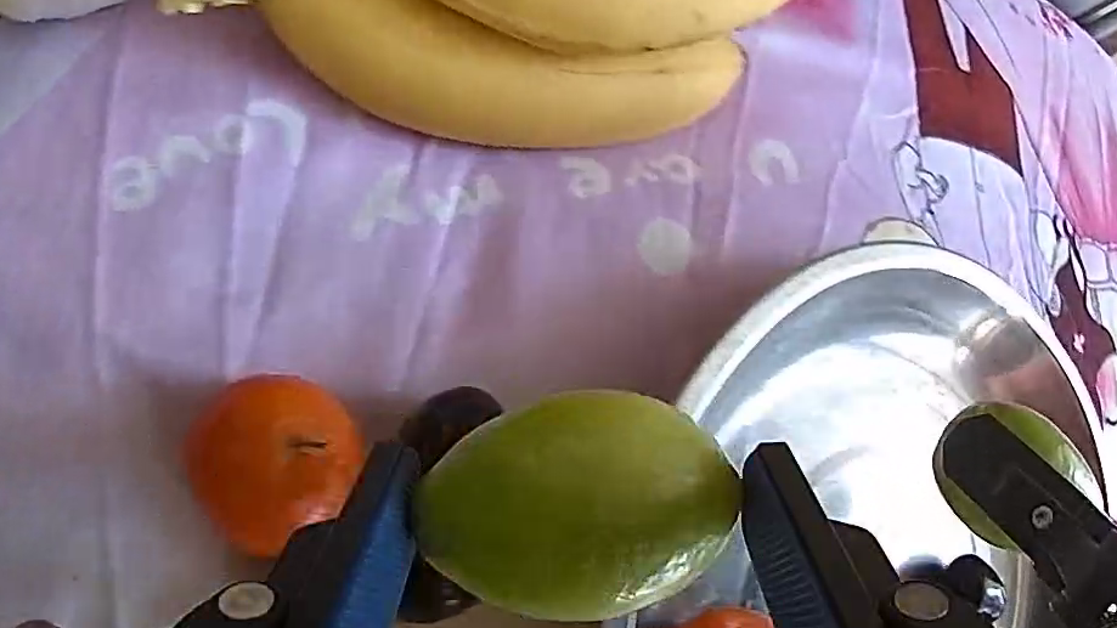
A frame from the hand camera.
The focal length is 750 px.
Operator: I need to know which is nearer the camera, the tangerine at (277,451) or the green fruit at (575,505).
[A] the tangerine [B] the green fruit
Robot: B
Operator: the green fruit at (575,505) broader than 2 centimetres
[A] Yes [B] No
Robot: A
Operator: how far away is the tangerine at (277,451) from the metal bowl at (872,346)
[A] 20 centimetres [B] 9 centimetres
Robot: A
